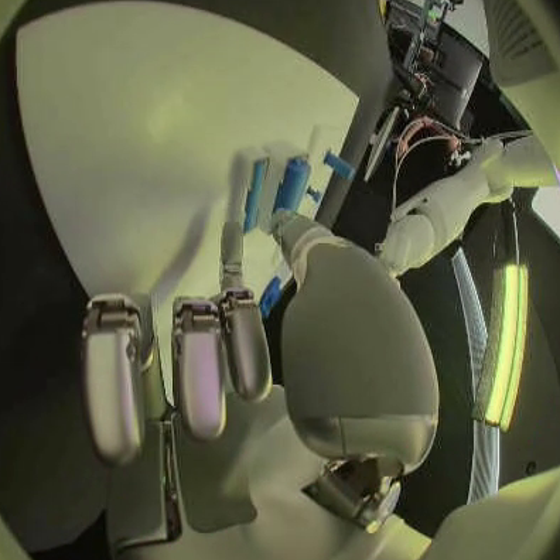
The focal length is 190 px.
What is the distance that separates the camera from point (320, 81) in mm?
145

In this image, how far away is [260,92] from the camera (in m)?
0.101

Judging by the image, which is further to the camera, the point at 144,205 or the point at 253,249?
the point at 253,249

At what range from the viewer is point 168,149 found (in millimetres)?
74

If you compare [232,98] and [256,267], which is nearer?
[232,98]

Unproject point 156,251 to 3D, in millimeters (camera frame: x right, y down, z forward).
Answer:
(-74, -14, 98)

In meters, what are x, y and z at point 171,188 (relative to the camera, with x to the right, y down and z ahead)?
(-0.058, -0.039, 0.087)

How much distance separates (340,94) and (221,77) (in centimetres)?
19.4

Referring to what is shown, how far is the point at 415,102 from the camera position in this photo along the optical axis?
44.2 centimetres

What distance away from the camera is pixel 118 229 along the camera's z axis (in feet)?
0.227

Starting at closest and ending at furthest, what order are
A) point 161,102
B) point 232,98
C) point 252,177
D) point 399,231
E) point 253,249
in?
1. point 161,102
2. point 232,98
3. point 252,177
4. point 253,249
5. point 399,231

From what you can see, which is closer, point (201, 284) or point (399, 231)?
point (201, 284)

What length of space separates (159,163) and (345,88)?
0.252 m

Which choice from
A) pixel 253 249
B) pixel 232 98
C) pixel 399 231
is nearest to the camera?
pixel 232 98

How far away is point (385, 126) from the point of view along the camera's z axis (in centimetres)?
123.4

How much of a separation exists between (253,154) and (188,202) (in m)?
0.057

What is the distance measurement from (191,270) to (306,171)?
0.115 m

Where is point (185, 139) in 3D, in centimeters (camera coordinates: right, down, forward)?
(-4.7, -5.7, 7.9)

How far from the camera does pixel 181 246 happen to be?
0.381 ft

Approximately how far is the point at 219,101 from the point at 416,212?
428 millimetres

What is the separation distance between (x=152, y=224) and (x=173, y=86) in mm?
57

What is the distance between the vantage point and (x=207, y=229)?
0.131 m

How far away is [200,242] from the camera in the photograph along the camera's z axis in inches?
5.15
